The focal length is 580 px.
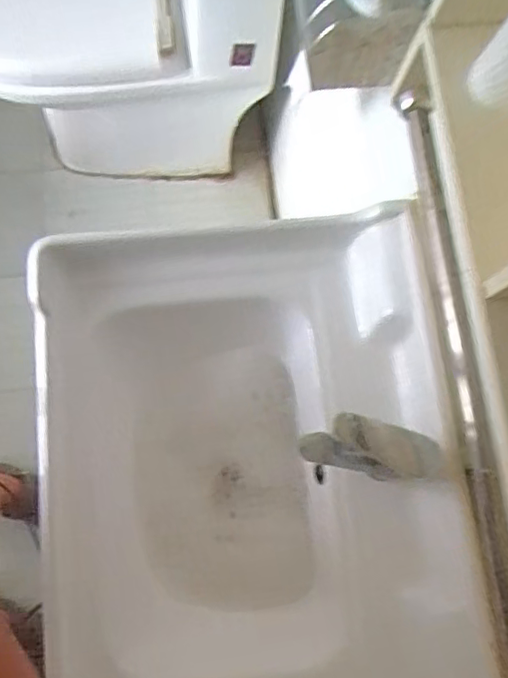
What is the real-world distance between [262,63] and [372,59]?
1.762 ft

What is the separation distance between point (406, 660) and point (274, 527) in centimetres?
20.5

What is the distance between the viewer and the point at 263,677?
2.052 ft

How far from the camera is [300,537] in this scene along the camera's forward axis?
72.3 cm

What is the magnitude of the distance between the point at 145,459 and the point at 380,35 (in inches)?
22.85

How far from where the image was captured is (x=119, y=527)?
731 millimetres

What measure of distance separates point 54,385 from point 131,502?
7.17 inches

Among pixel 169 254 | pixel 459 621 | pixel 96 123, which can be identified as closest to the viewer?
pixel 459 621

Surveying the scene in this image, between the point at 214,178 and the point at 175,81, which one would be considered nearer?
the point at 175,81

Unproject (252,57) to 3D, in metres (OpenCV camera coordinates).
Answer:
(-0.007, -0.550, 1.166)

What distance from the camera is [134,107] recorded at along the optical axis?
4.098 ft

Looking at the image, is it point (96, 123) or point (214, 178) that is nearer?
point (96, 123)

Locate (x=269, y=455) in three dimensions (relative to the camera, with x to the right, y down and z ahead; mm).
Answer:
(18, 153, 763)

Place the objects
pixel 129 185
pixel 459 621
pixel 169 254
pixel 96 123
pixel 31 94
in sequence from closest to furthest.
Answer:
pixel 459 621 < pixel 169 254 < pixel 31 94 < pixel 96 123 < pixel 129 185

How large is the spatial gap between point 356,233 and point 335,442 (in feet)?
0.932

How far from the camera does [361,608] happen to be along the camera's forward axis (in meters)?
0.655

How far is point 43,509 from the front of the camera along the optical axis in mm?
740

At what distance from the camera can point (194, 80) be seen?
3.943ft

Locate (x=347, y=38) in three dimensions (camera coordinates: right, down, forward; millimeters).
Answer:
(104, -342, 691)

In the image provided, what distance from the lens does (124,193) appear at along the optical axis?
4.917ft

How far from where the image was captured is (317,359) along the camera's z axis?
0.772 meters

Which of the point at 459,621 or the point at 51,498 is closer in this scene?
the point at 459,621

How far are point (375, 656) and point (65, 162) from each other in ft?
4.366
